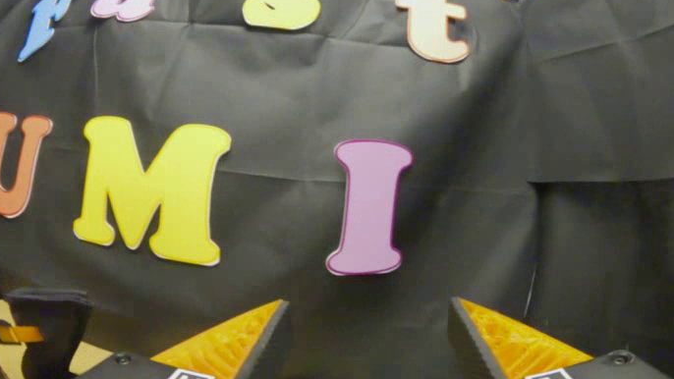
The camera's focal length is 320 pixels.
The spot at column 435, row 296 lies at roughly 71 centimeters from the camera.
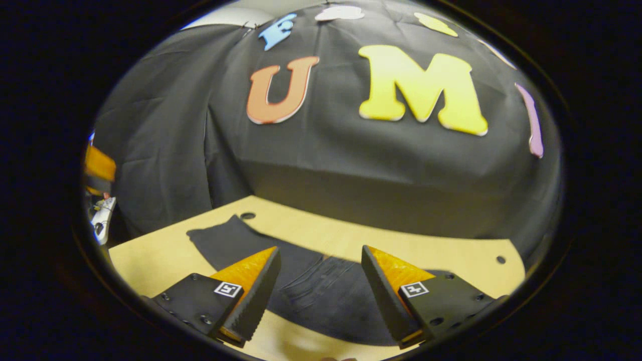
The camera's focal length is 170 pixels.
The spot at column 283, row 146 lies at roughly 44 centimeters from the camera.
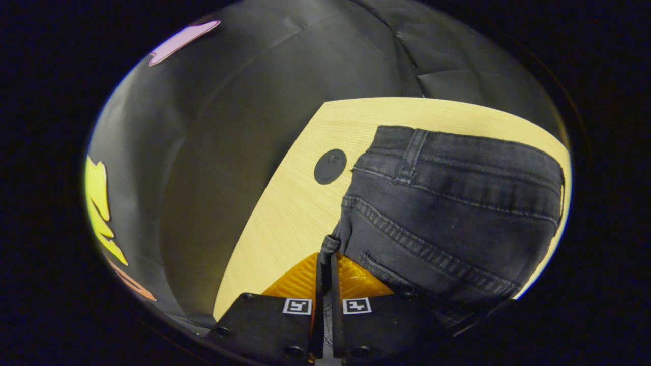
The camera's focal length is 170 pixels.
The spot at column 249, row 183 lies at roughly 30 centimeters from the camera.
